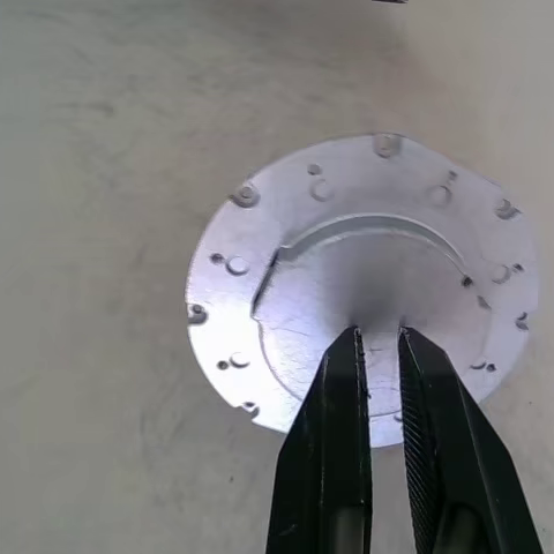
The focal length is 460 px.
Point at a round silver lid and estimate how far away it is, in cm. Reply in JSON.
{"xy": [364, 231], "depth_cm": 10.5}
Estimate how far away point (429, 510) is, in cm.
6.5
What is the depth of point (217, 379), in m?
0.109
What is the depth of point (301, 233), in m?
0.104
